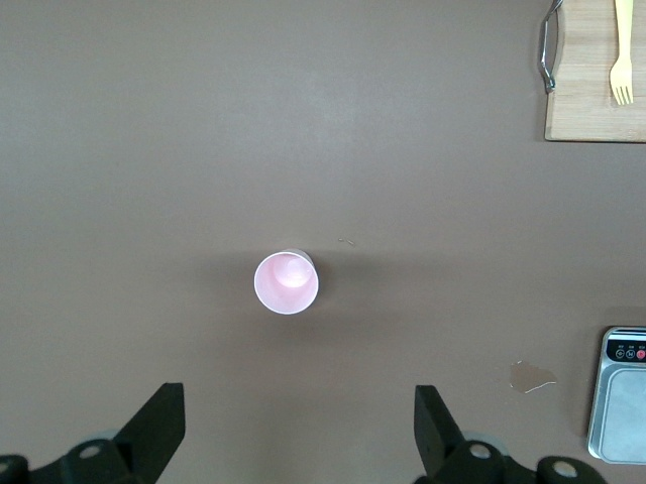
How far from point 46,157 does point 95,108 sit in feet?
0.32

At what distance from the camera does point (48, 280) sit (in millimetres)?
551

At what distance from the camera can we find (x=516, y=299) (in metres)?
0.55

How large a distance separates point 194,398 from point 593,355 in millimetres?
591

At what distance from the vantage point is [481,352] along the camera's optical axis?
0.57 meters

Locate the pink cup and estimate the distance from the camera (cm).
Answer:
(288, 282), 54.5 cm

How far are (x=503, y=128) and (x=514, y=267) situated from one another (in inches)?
7.51

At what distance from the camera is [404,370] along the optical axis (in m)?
0.57

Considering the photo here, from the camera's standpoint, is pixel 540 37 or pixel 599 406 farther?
pixel 599 406

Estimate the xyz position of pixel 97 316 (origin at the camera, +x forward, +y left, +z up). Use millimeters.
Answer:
(559, 330, -100)

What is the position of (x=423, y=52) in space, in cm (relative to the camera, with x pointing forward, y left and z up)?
(49.8, -12.5, 24.8)

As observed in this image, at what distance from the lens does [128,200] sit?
53.1cm

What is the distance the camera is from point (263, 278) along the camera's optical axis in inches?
20.10

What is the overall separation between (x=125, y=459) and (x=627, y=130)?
0.64 metres

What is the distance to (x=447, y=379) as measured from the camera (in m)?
0.57

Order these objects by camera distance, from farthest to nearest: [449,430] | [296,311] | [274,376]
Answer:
1. [274,376]
2. [296,311]
3. [449,430]

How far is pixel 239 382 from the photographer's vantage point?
576 millimetres

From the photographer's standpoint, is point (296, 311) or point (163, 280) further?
point (163, 280)
